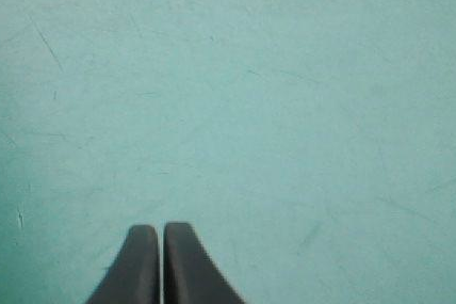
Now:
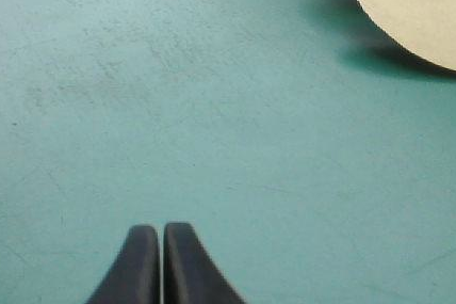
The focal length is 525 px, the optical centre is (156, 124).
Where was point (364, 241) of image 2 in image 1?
[392, 148]
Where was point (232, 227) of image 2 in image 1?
[247, 120]
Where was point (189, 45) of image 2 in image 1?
out of view
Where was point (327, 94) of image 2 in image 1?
out of view
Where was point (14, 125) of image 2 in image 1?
out of view
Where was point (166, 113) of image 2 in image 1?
out of view
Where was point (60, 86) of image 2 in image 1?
out of view
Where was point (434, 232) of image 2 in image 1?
out of view
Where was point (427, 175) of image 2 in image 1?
out of view
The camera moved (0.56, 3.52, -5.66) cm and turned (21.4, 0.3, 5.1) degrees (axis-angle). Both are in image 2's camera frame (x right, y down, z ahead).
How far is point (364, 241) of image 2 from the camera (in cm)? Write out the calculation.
Match in image 1: (392, 148)
Lens distortion: small
Without the rotation = (392, 148) rotated by (-21.4, -0.3, -5.1) degrees = (419, 333)
Parallax in y = 333 - 241 = 92 px
Pixels from centre = 333 - 124 = 209 px
Depth = (focal length * move down - pixels from centre * move ahead) / parallax = (525 * 3.52 - 209 * (-5.66)) / 92 = (1848 - (-1182.94)) / 92 = 3030.94 / 92 = 32.9 cm
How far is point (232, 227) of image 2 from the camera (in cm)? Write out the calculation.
Match in image 1: (247, 120)
Lens distortion: small
Without the rotation = (247, 120) rotated by (-21.4, -0.3, -5.1) degrees = (259, 316)
Parallax in y = 316 - 227 = 89 px
Pixels from centre = 316 - 124 = 192 px
Depth = (focal length * move down - pixels from centre * move ahead) / parallax = (525 * 3.52 - 192 * (-5.66)) / 89 = (1848 - (-1086.72)) / 89 = 2934.72 / 89 = 33.0 cm
